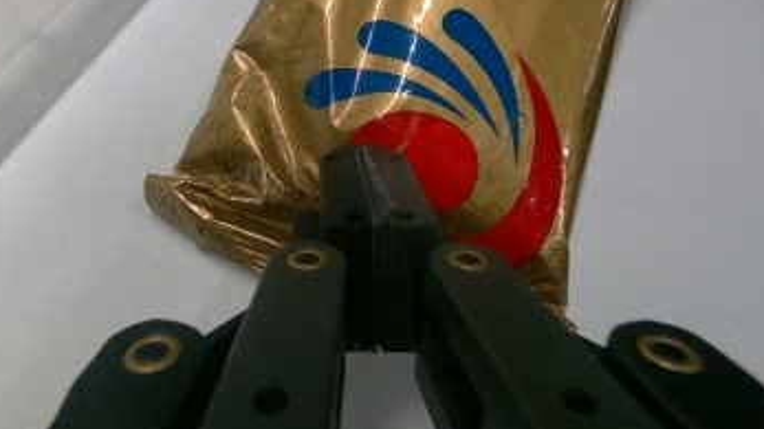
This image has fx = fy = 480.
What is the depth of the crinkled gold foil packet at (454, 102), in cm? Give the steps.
True size ~ 7.7 cm
Edge pixels: (223, 67), (593, 123)
Size in the image = sqrt((593 - 223)**2 + (123 - 67)**2) = 374 px
Distance from the camera = focal length * true size / size in the image = 480 * 7.7 / 374 = 9.9 cm
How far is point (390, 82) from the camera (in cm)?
9.5
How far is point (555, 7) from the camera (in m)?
0.10
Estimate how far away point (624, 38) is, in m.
0.14
